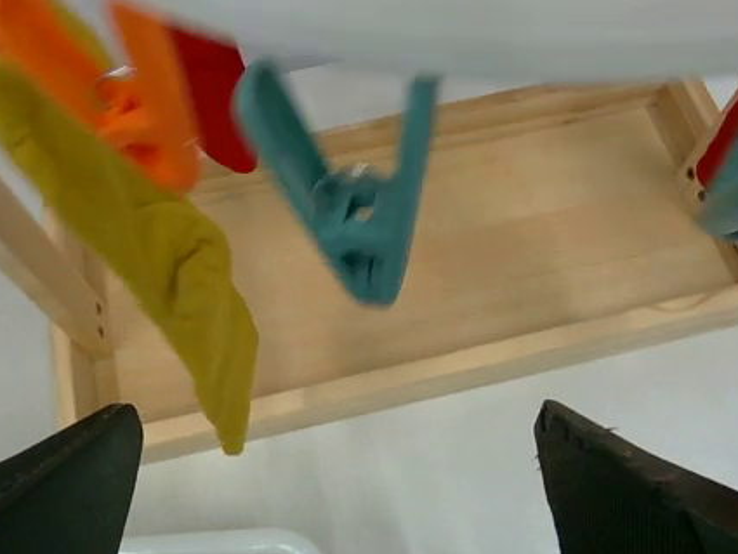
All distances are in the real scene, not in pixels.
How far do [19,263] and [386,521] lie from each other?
30.6cm

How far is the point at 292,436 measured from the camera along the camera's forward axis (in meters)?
0.52

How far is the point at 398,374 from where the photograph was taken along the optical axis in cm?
48.6

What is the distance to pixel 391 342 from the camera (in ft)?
1.80

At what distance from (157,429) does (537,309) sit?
12.34 inches

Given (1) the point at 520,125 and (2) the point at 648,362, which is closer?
(2) the point at 648,362

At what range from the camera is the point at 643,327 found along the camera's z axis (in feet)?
1.66

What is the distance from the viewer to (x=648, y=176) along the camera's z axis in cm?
62.1

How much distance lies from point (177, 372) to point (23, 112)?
383mm

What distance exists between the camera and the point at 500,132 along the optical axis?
632 millimetres

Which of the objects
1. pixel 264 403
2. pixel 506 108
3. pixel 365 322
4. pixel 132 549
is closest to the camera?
pixel 132 549

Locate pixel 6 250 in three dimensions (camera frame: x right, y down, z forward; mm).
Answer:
(-212, -16, 384)

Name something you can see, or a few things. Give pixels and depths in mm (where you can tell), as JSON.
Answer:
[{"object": "mustard sock", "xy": [171, 271], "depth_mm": 271}, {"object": "hanger", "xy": [459, 9]}, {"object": "wooden tray", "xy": [544, 245], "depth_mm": 589}]

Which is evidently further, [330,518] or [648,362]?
[648,362]

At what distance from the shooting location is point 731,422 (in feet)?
1.71

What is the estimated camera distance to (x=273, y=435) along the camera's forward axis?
51.6 cm

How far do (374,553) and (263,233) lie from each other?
0.28 meters

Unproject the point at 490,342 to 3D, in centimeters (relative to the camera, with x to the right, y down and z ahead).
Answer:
(8.8, 4.8, 49.7)
